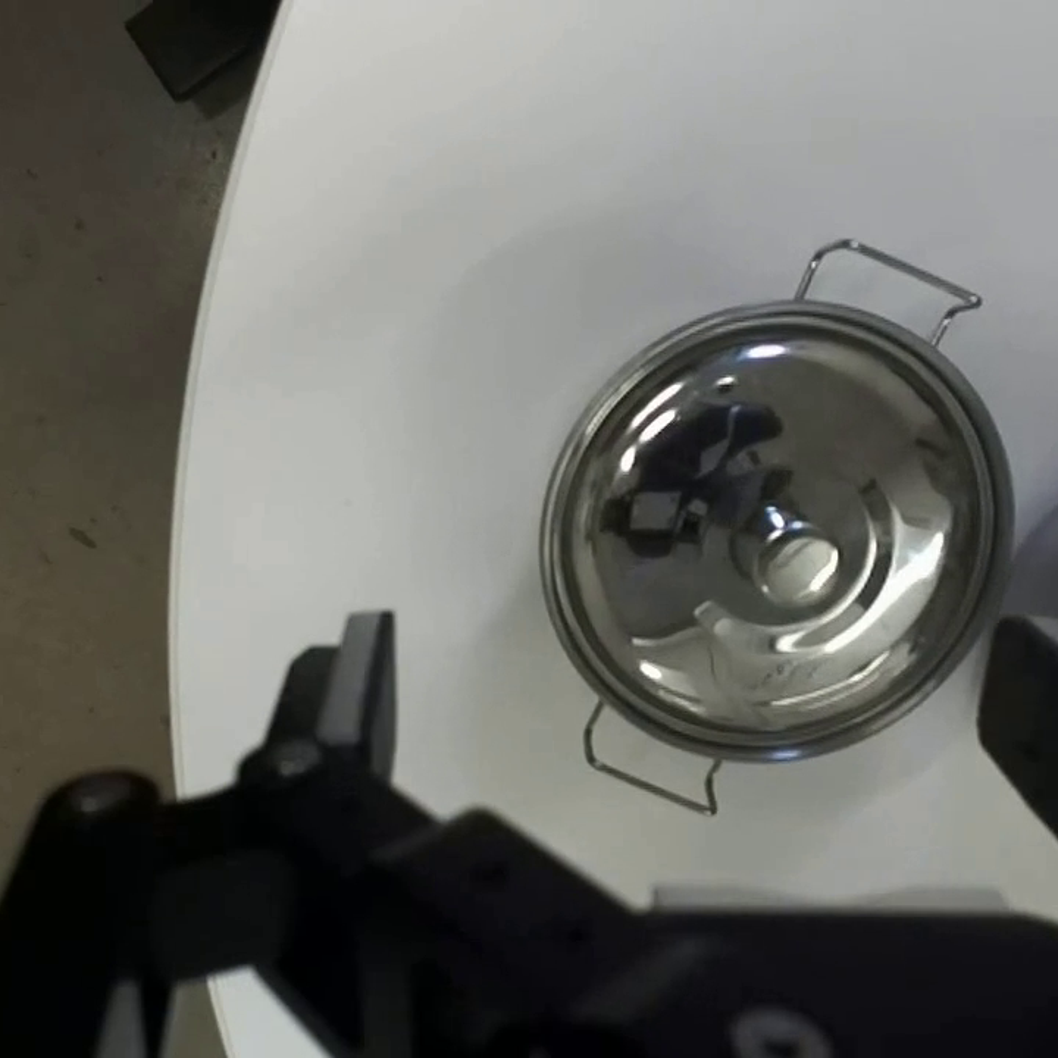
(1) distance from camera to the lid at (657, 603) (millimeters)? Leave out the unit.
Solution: 229
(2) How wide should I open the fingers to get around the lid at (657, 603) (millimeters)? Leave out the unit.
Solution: 95
